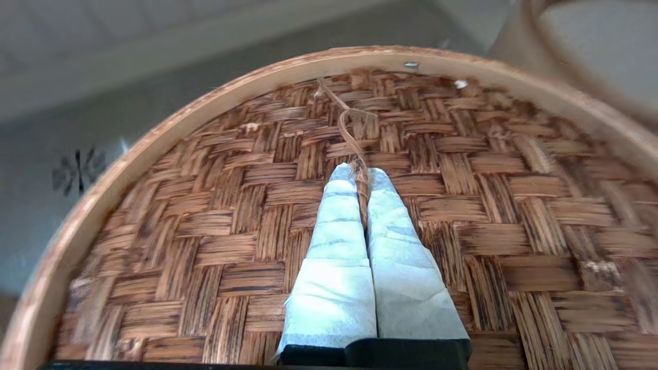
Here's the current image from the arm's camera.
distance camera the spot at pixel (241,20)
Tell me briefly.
Approximately 0.698 metres.

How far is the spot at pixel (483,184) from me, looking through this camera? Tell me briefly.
Somewhere near 0.150 metres.

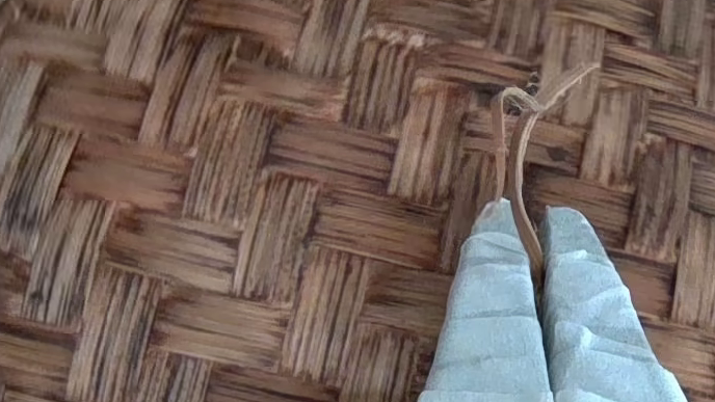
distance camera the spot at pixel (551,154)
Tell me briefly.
Approximately 0.166 metres.

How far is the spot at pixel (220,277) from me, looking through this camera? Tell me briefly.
Somewhere near 0.161 metres.

